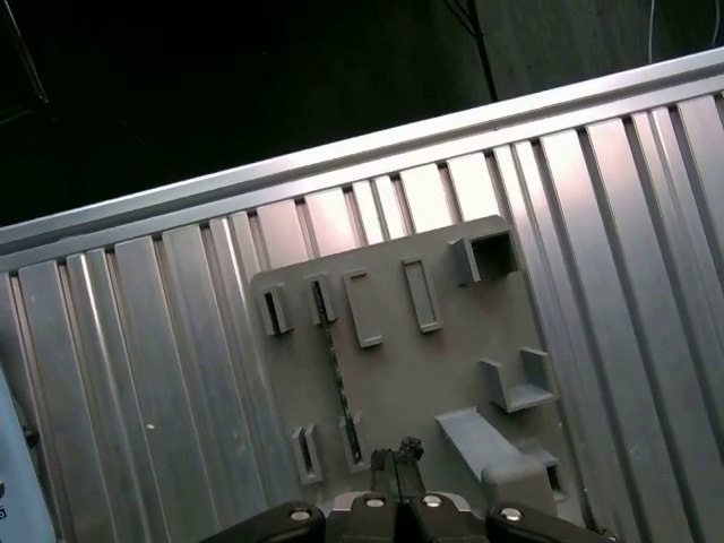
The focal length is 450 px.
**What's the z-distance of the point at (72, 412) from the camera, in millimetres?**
352 millimetres.

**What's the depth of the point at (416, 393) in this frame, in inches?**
13.7 inches.

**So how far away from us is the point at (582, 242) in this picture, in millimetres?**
361 millimetres.

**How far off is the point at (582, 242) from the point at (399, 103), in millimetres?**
913 millimetres.

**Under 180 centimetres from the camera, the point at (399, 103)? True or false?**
True.

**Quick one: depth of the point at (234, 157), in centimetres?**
116.3 centimetres.

